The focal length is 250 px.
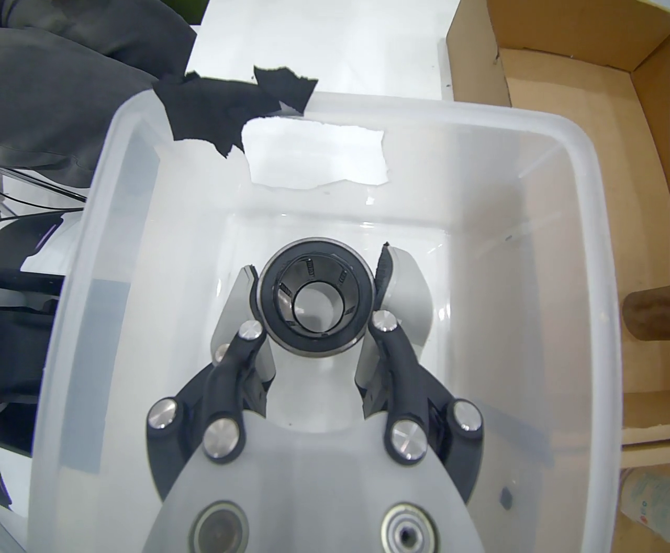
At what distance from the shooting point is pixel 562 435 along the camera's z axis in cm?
8.4

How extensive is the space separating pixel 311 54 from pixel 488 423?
0.320m

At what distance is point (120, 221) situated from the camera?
10.2cm

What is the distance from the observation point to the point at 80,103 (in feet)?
0.939

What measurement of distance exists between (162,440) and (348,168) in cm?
13.3

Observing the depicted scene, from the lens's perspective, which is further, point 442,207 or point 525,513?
point 442,207

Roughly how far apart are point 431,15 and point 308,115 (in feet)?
0.864

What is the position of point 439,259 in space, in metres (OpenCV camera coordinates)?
(0.082, -0.004, 0.184)

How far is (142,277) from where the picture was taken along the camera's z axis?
0.123 m

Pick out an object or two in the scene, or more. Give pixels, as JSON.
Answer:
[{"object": "clear plastic bin", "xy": [524, 125]}, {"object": "dark metal bearing sleeve", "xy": [336, 272]}]

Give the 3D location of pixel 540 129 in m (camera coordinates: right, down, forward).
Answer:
(0.086, -0.055, 0.094)

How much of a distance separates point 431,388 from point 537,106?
272 mm

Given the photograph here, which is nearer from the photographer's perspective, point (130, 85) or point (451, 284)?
point (451, 284)

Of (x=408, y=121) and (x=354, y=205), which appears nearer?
(x=408, y=121)

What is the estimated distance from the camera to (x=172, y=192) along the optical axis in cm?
13.9

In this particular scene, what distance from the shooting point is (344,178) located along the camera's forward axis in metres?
0.144

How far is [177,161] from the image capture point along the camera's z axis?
0.131 meters

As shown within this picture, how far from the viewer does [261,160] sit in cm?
13.3
